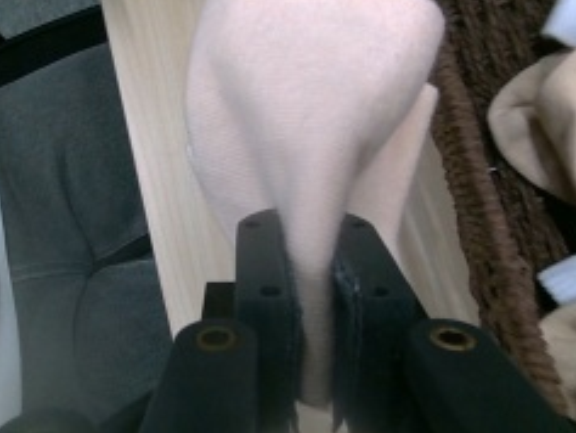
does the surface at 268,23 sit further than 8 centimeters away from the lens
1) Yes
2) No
1
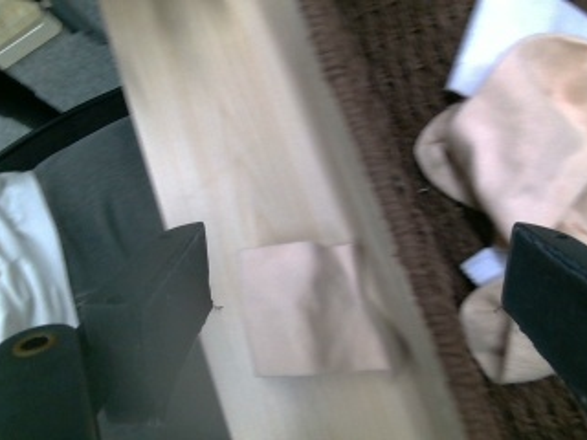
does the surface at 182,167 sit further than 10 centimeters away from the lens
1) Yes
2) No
1
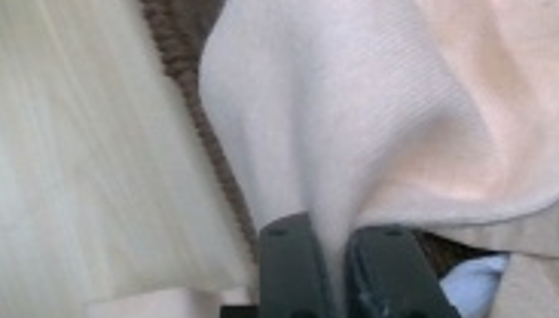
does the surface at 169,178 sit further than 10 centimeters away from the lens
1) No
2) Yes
2
